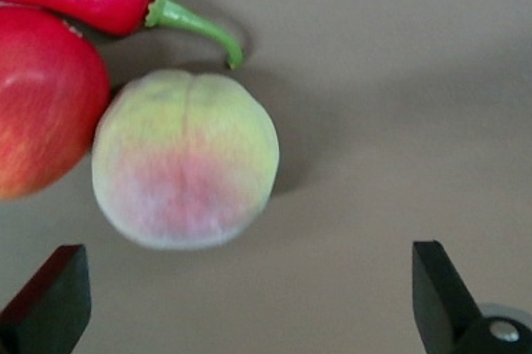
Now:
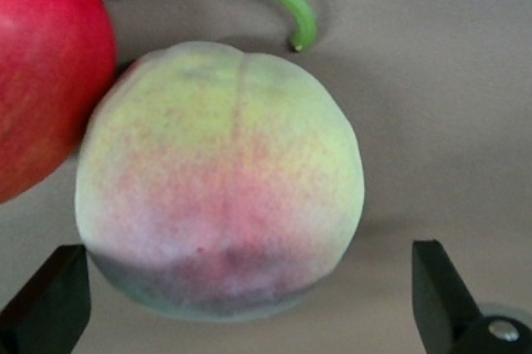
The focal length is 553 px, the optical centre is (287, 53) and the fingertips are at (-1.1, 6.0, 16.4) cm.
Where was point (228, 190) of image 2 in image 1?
[182, 166]
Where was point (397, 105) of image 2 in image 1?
[306, 96]
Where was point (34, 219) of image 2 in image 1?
[67, 196]
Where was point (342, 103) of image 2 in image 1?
[264, 99]
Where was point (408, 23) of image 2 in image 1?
[307, 41]
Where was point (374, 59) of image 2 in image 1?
[287, 66]
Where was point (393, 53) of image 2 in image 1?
[299, 62]
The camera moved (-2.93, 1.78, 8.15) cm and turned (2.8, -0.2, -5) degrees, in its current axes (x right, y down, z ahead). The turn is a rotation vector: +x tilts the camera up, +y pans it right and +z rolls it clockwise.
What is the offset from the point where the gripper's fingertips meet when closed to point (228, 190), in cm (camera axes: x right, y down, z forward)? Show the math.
In image 1: (182, 166)
Lens distortion: small
With the camera's turn undone = (182, 166) rotated by (-2.8, 0.2, 5) degrees = (172, 185)
Disparity in x = 172 - 228 = -56 px
Pixels from centre = 172 - 287 = -115 px
Depth = (focal length * move right - pixels from centre * move ahead) / disparity = (553 * (-2.93) - (-115) * 8.15) / (-56) = (-1620.29 - (-937.25)) / (-56) = -683.04 / (-56) = 12.2 cm
Right of the camera = (x - centre x) * depth / focal length = (228 - 287) * 12.2 / 553 = -1.3 cm
Down from the camera = (y - centre y) * depth / focal length = (190 - 53) * 12.2 / 553 = 3.0 cm
From the fingertips = (right, down, depth) - fingertips = (-1.3, 3.0, 12.2) - (-1.1, 6.0, 16.4) = (-0.2, -3.0, -4.2) cm
Would the fingertips close on that exact spot? no
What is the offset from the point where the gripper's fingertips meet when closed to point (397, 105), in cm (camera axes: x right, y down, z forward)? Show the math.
In image 1: (306, 96)
Lens distortion: small
With the camera's turn undone = (306, 96) rotated by (-2.8, 0.2, 5) degrees = (303, 125)
Disparity in x = 303 - 397 = -94 px
Pixels from centre = 303 - 287 = 16 px
Depth = (focal length * move right - pixels from centre * move ahead) / disparity = (553 * (-2.93) - 16 * 8.15) / (-94) = (-1620.29 - 130.4) / (-94) = -1750.69 / (-94) = 18.6 cm
Right of the camera = (x - centre x) * depth / focal length = (397 - 287) * 18.6 / 553 = 3.7 cm
Down from the camera = (y - centre y) * depth / focal length = (105 - 53) * 18.6 / 553 = 1.7 cm
From the fingertips = (right, down, depth) - fingertips = (3.7, 1.7, 18.6) - (-1.1, 6.0, 16.4) = (4.8, -4.3, 2.2) cm
Would the fingertips close on that exact spot? no
